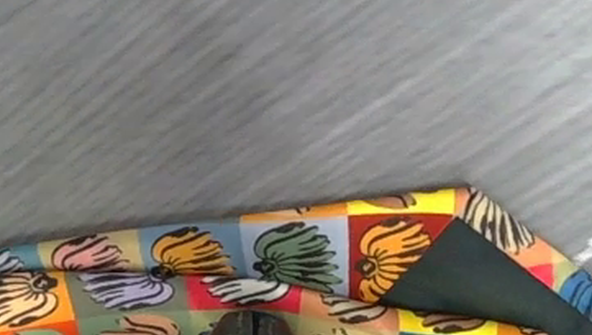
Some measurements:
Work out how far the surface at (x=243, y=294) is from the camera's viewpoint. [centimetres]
14.3 centimetres
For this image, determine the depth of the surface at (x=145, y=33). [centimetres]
13.3 centimetres
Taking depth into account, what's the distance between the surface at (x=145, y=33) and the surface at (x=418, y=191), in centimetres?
6.0 centimetres
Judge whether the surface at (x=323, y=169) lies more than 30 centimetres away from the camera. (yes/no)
no
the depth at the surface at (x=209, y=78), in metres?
0.135 metres
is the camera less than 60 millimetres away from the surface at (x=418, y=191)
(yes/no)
no
